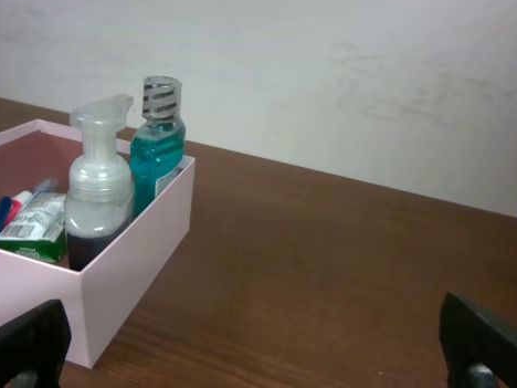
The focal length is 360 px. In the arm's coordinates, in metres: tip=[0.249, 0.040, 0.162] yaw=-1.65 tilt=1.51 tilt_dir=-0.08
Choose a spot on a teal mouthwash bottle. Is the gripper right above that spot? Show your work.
Teal mouthwash bottle: at (159, 138)
Spot straight below the gripper: below the image
Error right in the image ≈ -0.065 m
Error up in the image ≈ 0.217 m
Image right, in the arm's axes = (cos(yaw), sin(yaw)) = (cos(-1.65), sin(-1.65)) = (-0.079, -0.997)
Image up, in the arm's axes = (-sin(yaw), cos(yaw)) = (0.997, -0.079)
Move = error right × image right + error up × image up = -0.065 × (-0.079, -0.997) + 0.217 × (0.997, -0.079) = (0.221, 0.048) m
Target = tip + move = (0.249, 0.040) + (0.221, 0.048) = (0.470, 0.088) m
Length of the move = √(0.221² + 0.048²) = 0.226 m
Lined up (within 0.02 m)? 0.226 ≥ 0.02, so no
